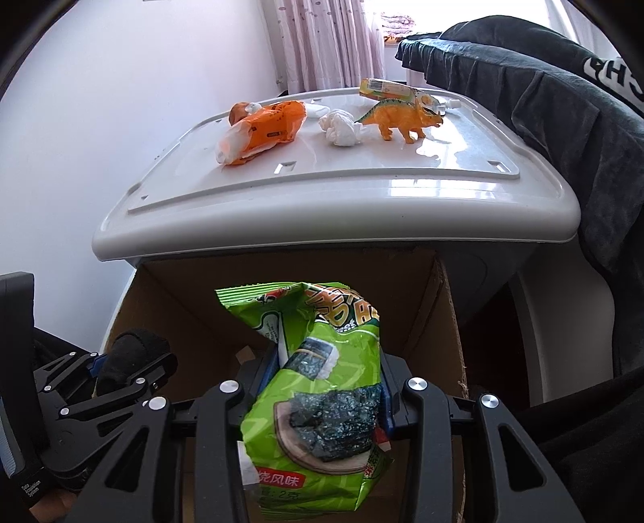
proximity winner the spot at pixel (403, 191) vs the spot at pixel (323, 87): The spot at pixel (403, 191).
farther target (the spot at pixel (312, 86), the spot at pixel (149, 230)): The spot at pixel (312, 86).
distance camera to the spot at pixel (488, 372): 36.6cm.
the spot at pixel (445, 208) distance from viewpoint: 16.0cm.
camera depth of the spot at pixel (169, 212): 22.5cm.
